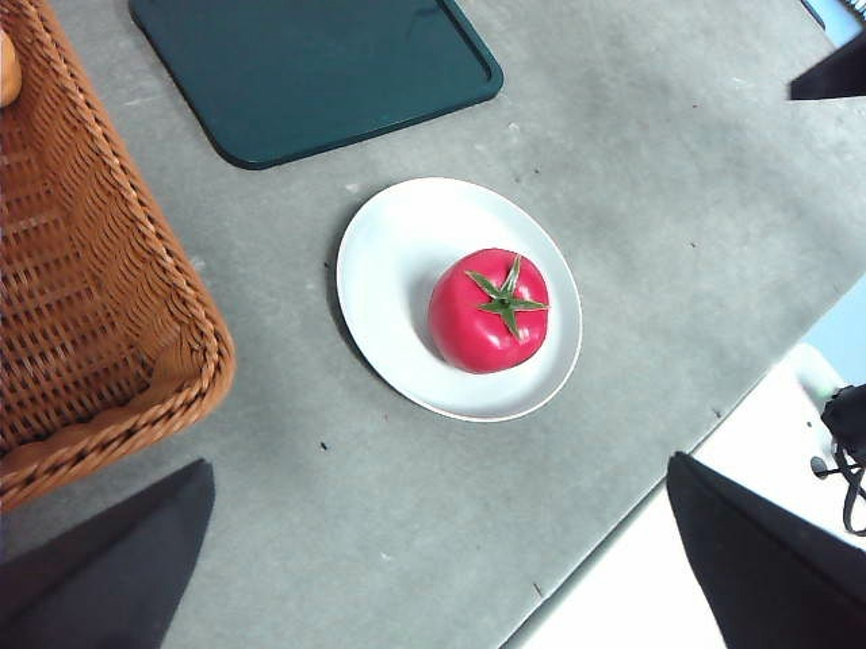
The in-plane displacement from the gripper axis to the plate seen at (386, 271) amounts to 41 mm left and 44 mm down.
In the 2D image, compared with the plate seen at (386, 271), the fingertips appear lower.
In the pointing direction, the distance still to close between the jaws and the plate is 311 mm.
